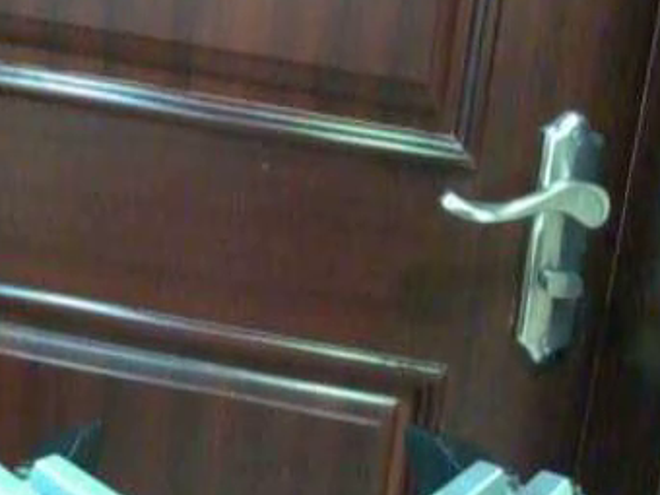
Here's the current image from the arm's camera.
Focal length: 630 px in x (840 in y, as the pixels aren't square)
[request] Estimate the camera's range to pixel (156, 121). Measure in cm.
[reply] The camera is 49.3 cm from pixel (156, 121).
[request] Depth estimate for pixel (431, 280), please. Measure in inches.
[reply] The camera is 20.9 in from pixel (431, 280).
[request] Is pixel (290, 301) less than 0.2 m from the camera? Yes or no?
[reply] No.
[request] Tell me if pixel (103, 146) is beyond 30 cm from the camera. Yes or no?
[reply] Yes.
